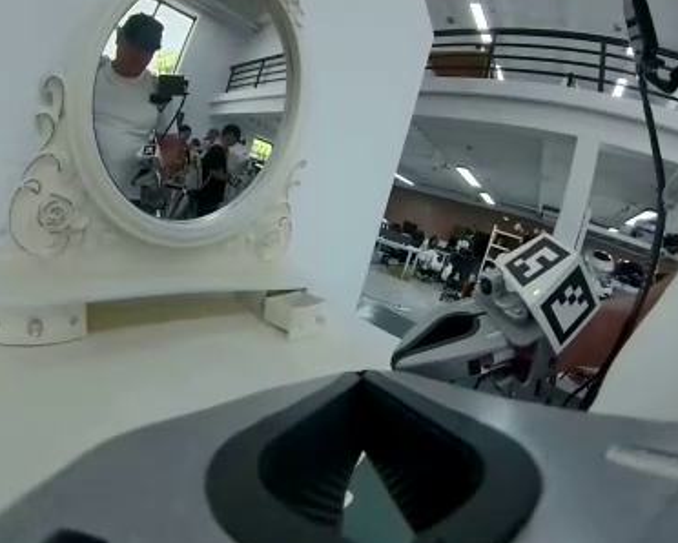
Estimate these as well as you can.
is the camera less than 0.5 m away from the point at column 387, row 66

no

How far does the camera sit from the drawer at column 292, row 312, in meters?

approx. 0.666 m

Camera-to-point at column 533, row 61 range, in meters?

approx. 2.829 m

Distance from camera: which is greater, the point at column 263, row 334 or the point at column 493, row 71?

the point at column 493, row 71

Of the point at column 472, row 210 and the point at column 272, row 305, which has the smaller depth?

the point at column 272, row 305

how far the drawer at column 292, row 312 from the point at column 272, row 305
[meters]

approx. 0.078 m

